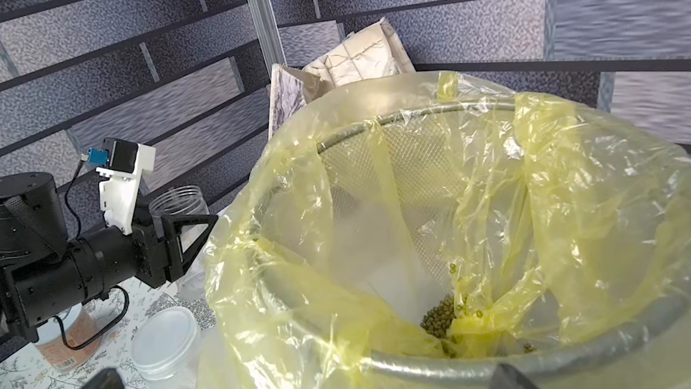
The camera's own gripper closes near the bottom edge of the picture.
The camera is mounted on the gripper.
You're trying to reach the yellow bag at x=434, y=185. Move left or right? right
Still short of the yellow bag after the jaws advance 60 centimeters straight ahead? Nope.
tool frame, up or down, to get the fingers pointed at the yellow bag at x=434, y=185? Down.
